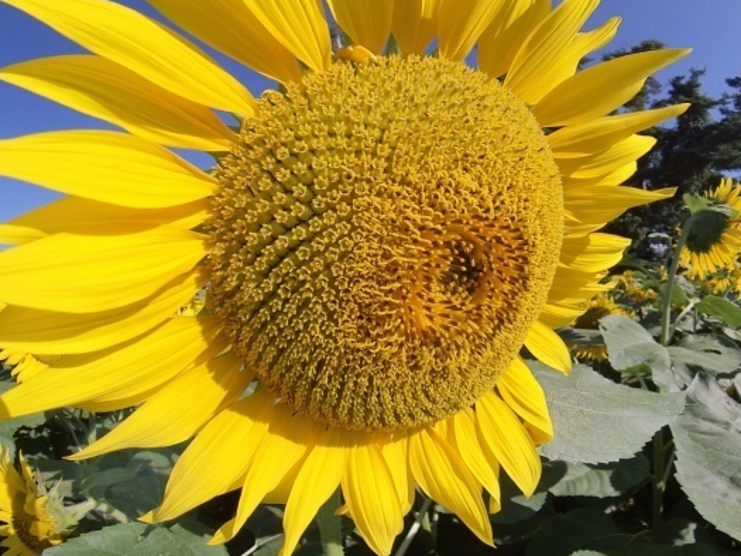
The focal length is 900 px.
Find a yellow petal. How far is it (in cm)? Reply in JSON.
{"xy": [133, 44], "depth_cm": 32.1}
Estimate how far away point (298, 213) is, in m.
0.336
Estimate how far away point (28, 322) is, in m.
0.308
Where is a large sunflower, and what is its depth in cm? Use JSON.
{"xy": [319, 208], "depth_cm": 33.6}
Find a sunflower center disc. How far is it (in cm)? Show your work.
Pixel: (383, 240)
Endpoints: (304, 412), (465, 68)
Apparent size = √((465 - 304)² + (412 - 68)²) = 380 px
True size ≈ 14.7 cm
Distance from the camera = focal length × true size / apparent size = 900 × 14.7 / 380 = 34.8 cm
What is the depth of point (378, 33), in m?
0.376
